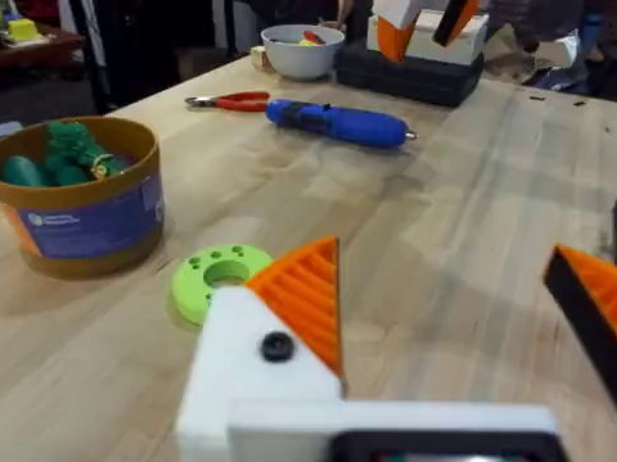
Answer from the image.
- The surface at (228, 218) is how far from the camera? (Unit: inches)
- Somewhere near 19.8 in.
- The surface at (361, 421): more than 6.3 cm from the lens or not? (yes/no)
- yes
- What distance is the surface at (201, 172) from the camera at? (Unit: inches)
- It's roughly 23.0 in from the lens.
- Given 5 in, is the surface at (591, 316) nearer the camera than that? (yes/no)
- no
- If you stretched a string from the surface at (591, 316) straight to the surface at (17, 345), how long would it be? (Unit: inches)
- About 15.0 in apart.
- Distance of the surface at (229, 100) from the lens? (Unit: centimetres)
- 75.9 cm or so.
